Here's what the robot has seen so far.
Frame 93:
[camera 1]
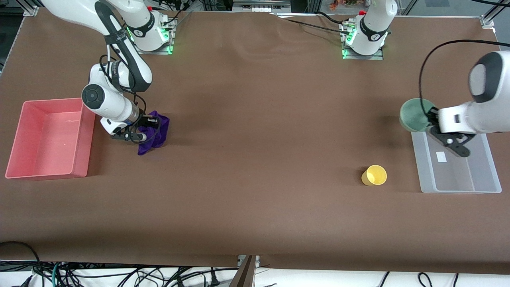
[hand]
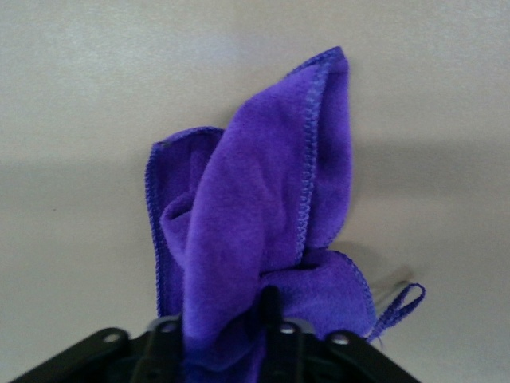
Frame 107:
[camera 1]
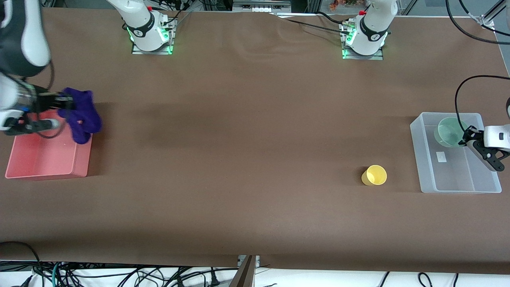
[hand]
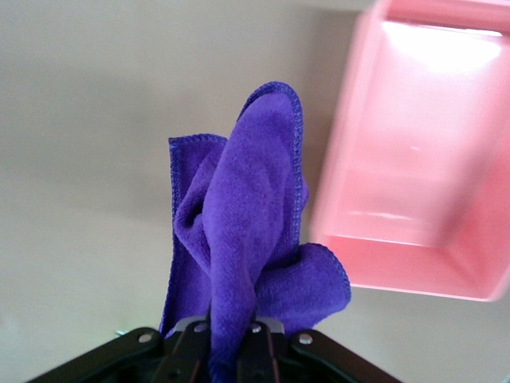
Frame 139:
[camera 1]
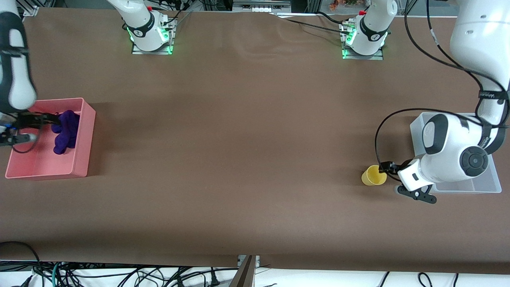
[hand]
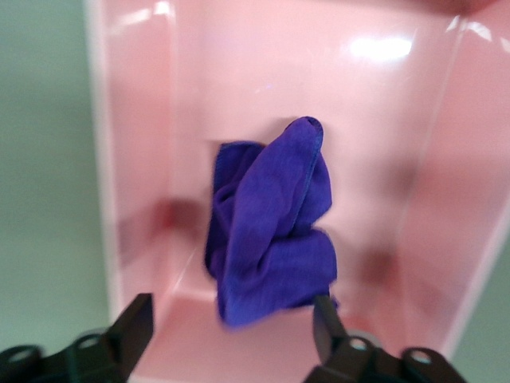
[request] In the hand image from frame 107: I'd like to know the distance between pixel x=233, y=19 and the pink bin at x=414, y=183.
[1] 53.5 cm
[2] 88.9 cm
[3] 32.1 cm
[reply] 3
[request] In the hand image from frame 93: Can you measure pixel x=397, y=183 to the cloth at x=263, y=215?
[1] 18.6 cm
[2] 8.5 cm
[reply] 2
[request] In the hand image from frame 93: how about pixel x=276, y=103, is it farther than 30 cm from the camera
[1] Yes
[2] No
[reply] 2
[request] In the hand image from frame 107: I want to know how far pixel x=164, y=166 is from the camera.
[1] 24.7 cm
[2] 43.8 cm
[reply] 2
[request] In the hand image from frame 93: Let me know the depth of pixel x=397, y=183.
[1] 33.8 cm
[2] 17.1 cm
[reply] 2
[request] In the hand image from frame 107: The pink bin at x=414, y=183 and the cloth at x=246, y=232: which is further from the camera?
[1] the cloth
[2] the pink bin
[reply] 2
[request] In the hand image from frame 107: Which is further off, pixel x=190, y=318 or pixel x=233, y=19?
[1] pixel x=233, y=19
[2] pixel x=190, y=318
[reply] 1
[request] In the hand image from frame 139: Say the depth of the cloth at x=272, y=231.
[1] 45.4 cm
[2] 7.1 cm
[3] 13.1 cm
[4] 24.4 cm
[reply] 4
